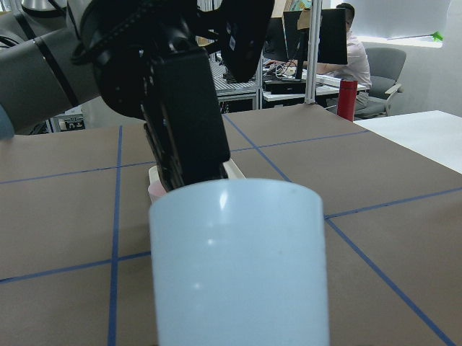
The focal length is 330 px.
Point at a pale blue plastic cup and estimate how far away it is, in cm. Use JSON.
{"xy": [238, 245], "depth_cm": 13.9}
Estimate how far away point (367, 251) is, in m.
0.563
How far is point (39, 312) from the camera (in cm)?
47.1
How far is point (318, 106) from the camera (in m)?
1.401
